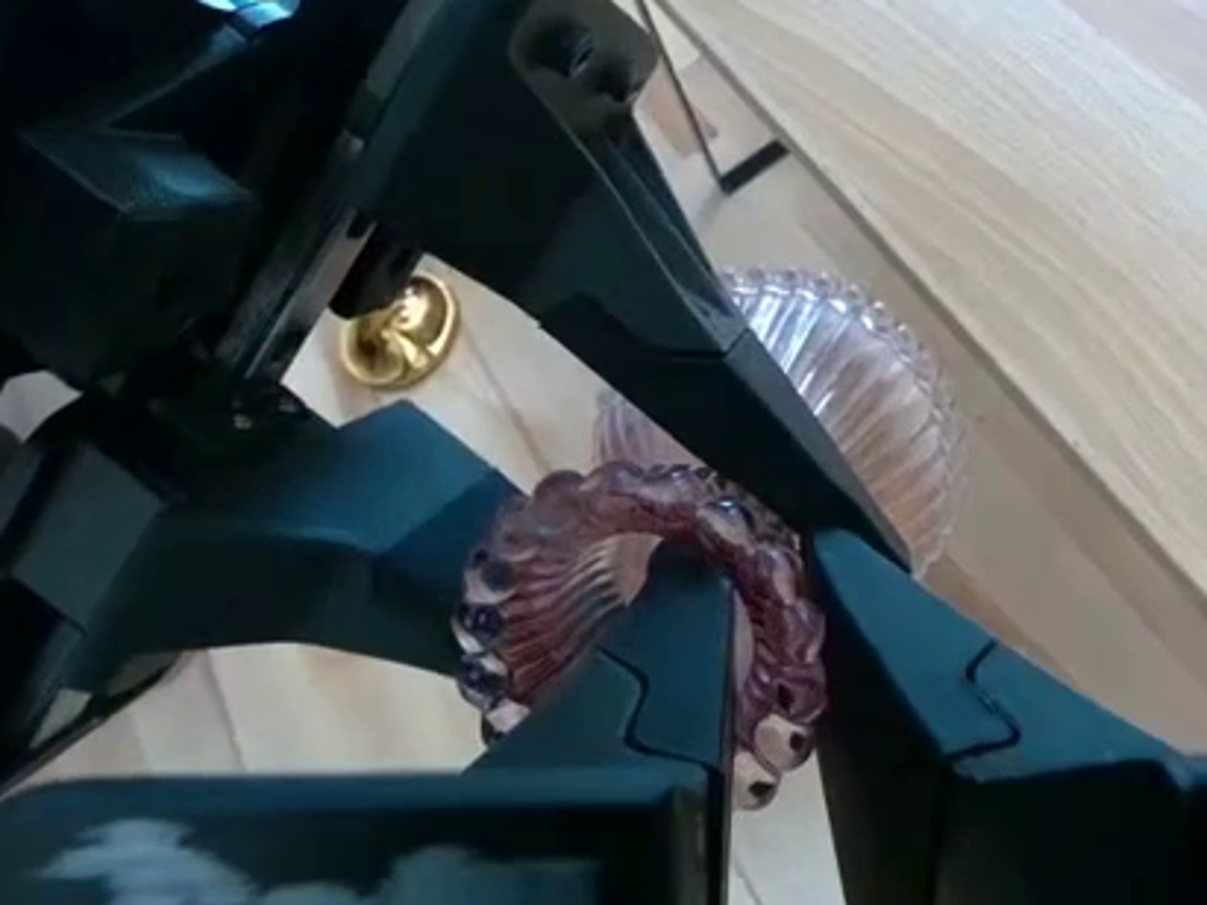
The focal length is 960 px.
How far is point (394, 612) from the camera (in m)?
0.123
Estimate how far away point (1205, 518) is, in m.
0.219
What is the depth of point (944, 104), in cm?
28.4
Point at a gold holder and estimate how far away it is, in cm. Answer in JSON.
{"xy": [397, 342], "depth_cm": 48.6}
